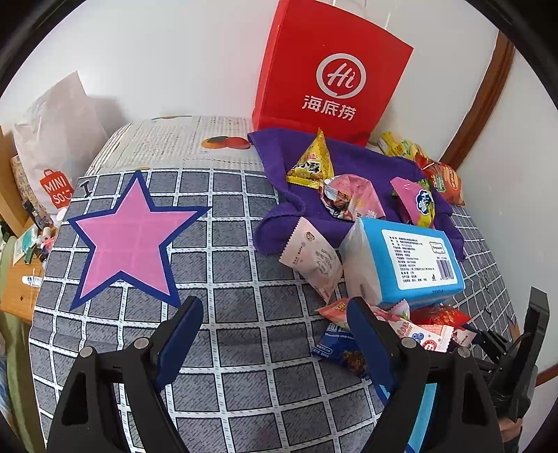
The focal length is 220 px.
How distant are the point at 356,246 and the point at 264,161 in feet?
0.556

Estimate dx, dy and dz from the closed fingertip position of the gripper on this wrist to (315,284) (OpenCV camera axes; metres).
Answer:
(0.037, 0.004, 0.061)

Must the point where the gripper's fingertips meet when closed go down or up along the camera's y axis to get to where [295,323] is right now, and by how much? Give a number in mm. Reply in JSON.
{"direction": "down", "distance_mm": 38}

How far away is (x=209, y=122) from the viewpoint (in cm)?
36.1

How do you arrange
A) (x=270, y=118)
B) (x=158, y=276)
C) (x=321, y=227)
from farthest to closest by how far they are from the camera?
1. (x=270, y=118)
2. (x=321, y=227)
3. (x=158, y=276)

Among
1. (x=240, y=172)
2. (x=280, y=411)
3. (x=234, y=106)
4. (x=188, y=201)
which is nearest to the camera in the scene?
(x=280, y=411)

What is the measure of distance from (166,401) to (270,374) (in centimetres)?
9.1

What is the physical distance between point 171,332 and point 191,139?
0.335 meters

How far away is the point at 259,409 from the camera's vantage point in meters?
0.131

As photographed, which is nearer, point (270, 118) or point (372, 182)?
point (270, 118)

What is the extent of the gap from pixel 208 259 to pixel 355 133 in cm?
34.4

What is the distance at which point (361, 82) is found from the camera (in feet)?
0.837

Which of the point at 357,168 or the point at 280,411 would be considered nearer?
the point at 280,411

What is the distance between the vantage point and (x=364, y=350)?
8.4 centimetres

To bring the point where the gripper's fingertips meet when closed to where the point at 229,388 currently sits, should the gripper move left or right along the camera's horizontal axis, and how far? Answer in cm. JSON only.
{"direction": "left", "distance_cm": 3.6}

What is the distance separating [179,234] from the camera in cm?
20.8

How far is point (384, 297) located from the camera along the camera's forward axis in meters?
0.156

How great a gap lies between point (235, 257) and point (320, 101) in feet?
0.928

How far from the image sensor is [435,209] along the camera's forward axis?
0.324 metres

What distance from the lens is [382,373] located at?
0.065 metres

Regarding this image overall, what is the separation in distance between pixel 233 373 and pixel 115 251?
0.549 ft

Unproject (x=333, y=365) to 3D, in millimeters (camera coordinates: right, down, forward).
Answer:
(53, 111, 165)

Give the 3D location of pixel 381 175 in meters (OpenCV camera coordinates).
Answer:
(0.204, -0.128, 0.363)

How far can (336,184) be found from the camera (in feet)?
0.775

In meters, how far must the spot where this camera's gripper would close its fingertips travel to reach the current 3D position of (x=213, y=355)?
0.078

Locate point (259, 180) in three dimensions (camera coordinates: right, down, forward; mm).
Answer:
(-20, -83, 278)
